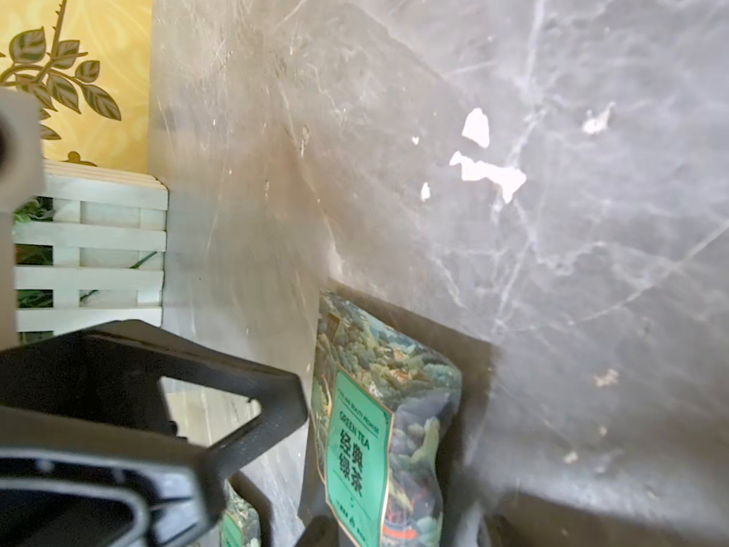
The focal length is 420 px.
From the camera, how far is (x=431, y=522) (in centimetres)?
10.6

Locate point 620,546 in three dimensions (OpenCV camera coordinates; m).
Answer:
(0.047, 0.047, 0.072)

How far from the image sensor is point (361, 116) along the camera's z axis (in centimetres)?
14.7

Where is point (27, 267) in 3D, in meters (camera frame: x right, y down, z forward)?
(-0.273, -0.003, 0.374)

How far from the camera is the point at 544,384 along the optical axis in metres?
0.086

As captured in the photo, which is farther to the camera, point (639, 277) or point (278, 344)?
point (278, 344)

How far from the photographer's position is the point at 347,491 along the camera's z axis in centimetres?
13.2

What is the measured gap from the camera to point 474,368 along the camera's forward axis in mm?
103

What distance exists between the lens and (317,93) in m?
0.174

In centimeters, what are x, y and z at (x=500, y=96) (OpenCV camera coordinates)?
(3.2, -3.8, 9.8)

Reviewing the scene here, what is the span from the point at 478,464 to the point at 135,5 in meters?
0.623

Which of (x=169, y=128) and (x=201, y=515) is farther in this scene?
(x=169, y=128)

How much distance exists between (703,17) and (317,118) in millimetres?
131

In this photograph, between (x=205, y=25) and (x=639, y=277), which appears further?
(x=205, y=25)

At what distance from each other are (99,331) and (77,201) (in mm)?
277

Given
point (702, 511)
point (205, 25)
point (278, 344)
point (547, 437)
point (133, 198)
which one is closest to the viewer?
point (702, 511)

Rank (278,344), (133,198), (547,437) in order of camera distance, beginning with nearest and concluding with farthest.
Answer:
(547,437) < (278,344) < (133,198)

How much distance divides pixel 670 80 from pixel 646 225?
0.89 inches

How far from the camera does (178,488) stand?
9.1 cm

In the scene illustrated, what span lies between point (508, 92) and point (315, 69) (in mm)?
102

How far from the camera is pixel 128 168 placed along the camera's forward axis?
0.565 metres

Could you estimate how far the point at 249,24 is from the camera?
9.57 inches
